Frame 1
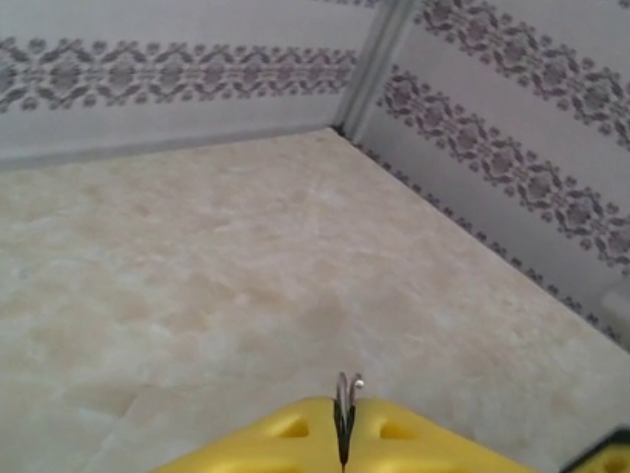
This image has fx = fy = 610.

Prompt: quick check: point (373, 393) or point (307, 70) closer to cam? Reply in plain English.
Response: Point (373, 393), by the look of it.

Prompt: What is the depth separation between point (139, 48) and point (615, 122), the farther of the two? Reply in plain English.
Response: by 10.0 cm

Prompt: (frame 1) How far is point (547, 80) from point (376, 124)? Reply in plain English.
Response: Around 26.7 cm, point to point.

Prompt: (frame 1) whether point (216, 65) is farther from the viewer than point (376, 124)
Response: No

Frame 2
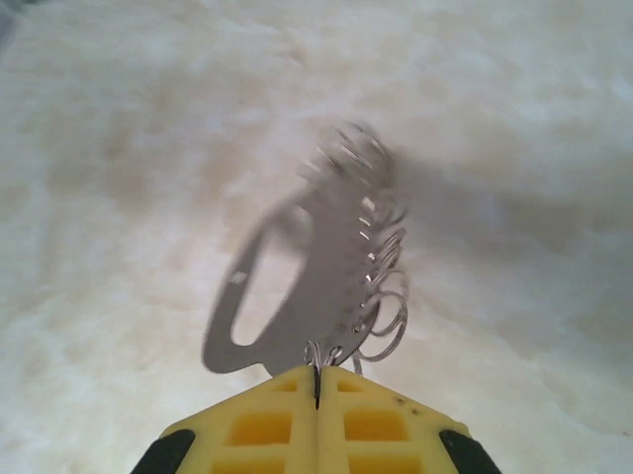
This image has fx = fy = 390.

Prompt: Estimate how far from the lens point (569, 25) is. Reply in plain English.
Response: Somewhere near 20.3 cm.

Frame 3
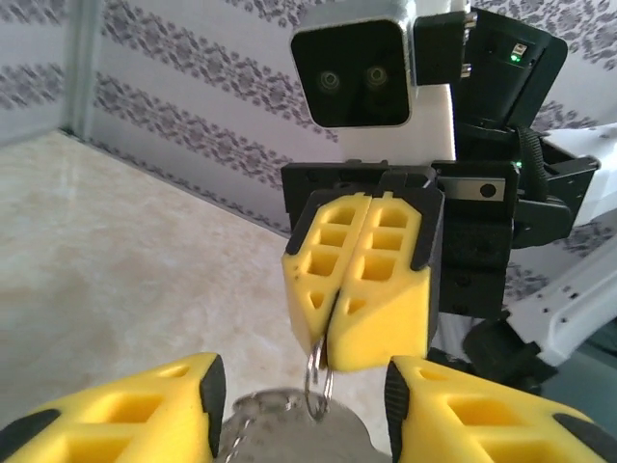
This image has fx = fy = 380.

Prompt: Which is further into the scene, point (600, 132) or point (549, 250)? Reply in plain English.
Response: Point (549, 250) is farther.

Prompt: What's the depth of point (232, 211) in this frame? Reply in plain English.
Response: About 76.6 cm.

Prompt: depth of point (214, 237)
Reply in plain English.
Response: I'd say 60.0 cm.

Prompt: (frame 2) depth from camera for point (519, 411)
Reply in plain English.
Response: Maybe 15.8 cm.

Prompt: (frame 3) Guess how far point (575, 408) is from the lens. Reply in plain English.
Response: That's 58.1 cm.

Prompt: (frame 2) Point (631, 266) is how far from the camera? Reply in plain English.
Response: I'd say 15.8 cm.

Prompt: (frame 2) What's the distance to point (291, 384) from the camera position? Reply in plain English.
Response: Estimated at 8.2 cm.

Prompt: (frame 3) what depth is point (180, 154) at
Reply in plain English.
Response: The depth is 74.6 cm.

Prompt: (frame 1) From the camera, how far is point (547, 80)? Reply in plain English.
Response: Roughly 73.6 cm.

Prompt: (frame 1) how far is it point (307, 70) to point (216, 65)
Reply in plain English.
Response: Around 16.1 cm, point to point.

